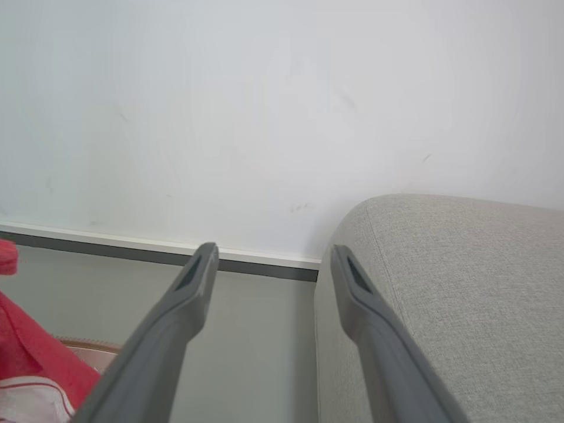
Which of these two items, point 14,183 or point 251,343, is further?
point 14,183

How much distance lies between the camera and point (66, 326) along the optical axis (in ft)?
1.79

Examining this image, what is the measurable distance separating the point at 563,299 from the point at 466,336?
0.10m

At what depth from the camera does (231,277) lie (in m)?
0.71

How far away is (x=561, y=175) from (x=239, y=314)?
71.0 centimetres

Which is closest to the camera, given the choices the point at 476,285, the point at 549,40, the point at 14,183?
the point at 476,285

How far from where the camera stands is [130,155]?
58.9cm

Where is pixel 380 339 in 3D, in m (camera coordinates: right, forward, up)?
(0.024, 0.067, -0.031)

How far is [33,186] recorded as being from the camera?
64.1cm

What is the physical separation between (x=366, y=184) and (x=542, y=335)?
407 mm

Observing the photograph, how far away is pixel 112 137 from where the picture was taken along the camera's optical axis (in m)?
0.57

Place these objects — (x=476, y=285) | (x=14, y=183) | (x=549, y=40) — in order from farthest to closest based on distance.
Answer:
(x=14, y=183) > (x=549, y=40) > (x=476, y=285)

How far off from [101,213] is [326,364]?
60.9 cm

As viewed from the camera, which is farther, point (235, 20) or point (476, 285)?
point (235, 20)

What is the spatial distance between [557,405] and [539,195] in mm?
549

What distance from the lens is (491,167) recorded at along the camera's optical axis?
1.817 ft

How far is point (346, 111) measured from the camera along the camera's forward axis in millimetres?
522

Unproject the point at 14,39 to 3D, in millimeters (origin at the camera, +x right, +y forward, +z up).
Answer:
(-466, 489, 302)

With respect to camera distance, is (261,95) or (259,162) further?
(259,162)

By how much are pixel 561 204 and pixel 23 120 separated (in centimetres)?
110.5

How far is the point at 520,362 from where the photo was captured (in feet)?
0.66

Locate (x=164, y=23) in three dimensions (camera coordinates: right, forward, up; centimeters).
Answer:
(-18.7, 47.0, 30.0)

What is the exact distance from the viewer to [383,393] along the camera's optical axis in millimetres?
59
